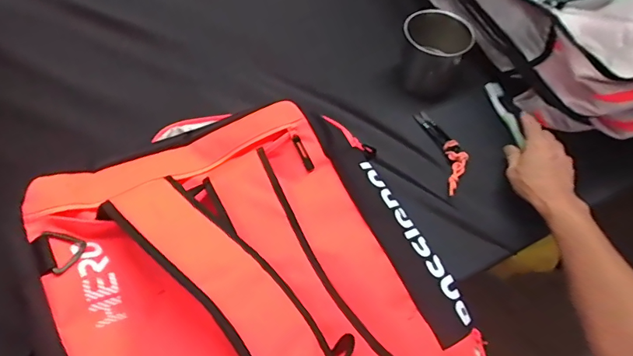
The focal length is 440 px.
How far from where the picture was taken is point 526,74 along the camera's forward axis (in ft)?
2.19

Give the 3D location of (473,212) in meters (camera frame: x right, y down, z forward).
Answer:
(0.214, 0.047, 0.594)

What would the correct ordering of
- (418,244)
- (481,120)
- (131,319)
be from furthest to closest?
(481,120) > (418,244) > (131,319)

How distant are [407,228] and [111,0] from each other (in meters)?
0.67

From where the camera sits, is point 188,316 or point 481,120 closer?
point 188,316

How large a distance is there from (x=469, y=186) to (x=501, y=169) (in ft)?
0.17

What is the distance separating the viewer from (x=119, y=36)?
73.0 centimetres

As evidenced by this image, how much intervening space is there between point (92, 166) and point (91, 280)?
5.65 inches

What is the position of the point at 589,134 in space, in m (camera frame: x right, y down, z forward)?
(0.414, -0.065, 0.663)

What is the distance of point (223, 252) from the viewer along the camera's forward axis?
1.466 ft

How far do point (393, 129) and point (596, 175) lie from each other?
1.288 feet

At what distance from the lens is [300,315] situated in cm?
43.5

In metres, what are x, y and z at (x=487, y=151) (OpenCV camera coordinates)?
(0.247, -0.038, 0.630)

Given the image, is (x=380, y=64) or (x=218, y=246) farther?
(x=380, y=64)

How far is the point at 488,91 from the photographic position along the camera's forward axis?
0.70 meters

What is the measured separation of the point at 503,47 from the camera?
0.70 meters

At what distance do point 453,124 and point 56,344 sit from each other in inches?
22.28

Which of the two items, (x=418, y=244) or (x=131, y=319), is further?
(x=418, y=244)

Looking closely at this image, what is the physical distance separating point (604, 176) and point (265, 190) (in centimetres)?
61.6

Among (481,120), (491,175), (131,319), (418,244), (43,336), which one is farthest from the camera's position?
(481,120)

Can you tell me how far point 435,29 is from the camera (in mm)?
688

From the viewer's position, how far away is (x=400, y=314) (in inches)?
19.04

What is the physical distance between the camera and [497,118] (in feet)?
2.27
